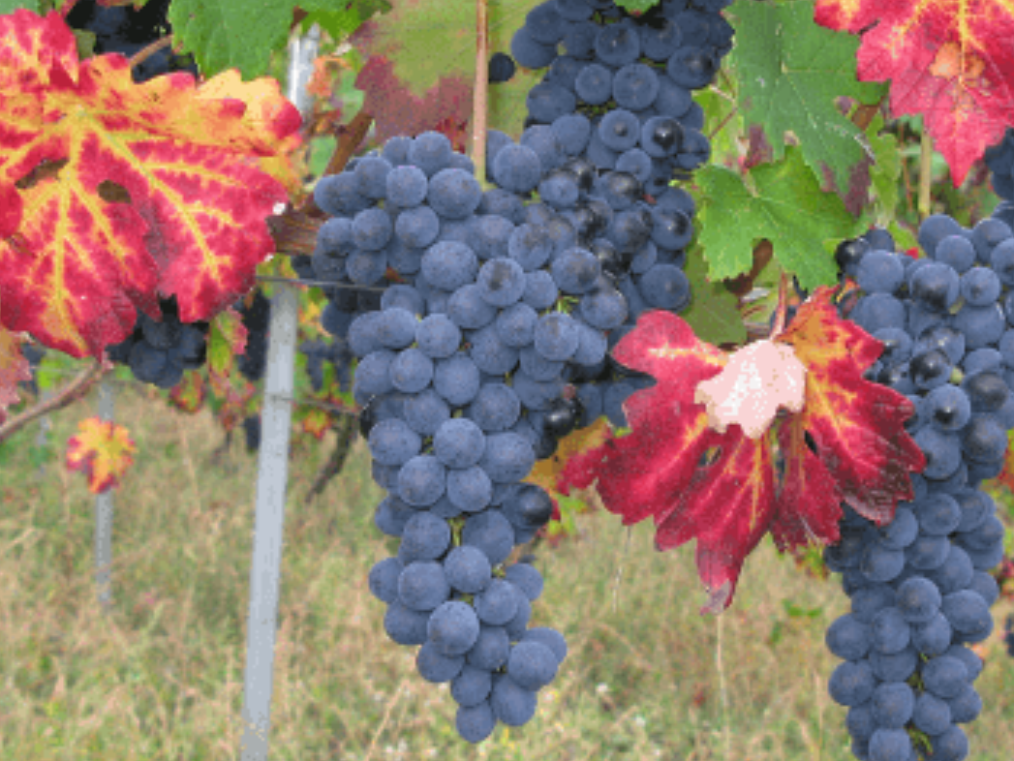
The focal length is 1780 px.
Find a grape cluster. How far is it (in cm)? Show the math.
Pixel: (463, 399)
Opposite edges: (440, 137), (480, 736)
Apparent size = √((480 - 440)² + (736 - 137)²) = 600 px
Real size ≈ 18.1 cm
Distance = focal length · real size / apparent size = 1780 · 18.1 / 600 = 53.7 cm
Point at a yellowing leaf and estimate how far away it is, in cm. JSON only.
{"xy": [85, 181], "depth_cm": 53.3}
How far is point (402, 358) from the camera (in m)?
0.535
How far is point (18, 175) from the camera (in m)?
0.525
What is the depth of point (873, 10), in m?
0.522
